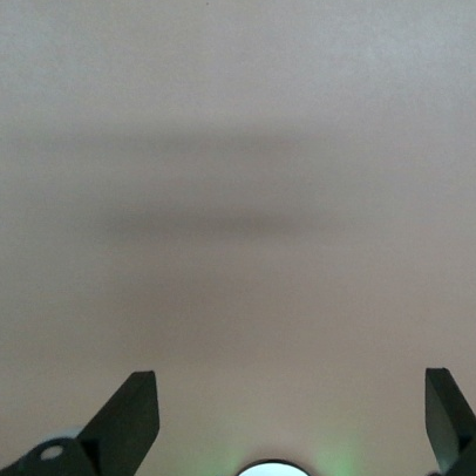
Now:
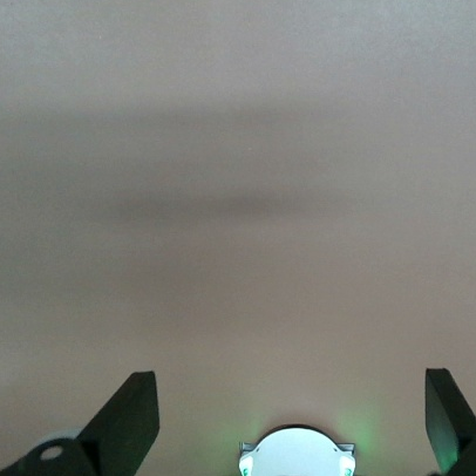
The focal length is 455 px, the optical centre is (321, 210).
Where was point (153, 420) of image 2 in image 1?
on the gripper
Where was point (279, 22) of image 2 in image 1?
[271, 62]
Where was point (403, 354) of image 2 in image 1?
[384, 390]
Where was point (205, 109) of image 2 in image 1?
[197, 141]
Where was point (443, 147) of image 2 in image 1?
[427, 185]
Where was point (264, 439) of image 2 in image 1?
[241, 473]
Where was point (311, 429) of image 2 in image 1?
[289, 465]
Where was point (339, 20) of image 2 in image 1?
[329, 62]
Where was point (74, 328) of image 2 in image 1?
[53, 354]
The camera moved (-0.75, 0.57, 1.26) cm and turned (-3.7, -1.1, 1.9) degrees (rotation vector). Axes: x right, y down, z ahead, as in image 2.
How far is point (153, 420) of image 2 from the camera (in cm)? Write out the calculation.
Same point in image 1: it moves with the camera, so can't triangulate
Depth by eye ≈ 14.7 cm
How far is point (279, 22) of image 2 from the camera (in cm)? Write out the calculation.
Same point in image 1: (271, 62)
Lens distortion: small
Corrected for the turn = (271, 62) rotated by (3.7, 1.1, -1.9) degrees = (273, 31)
Disparity in y = 31 - 22 = 9 px, too small to triangulate
Depth by eye ≈ 53.0 cm
